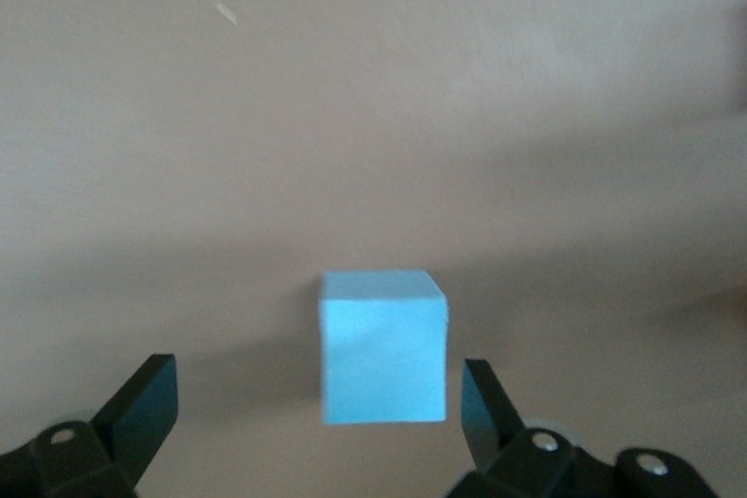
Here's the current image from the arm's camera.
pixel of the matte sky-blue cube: (383, 345)
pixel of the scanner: no scanner visible
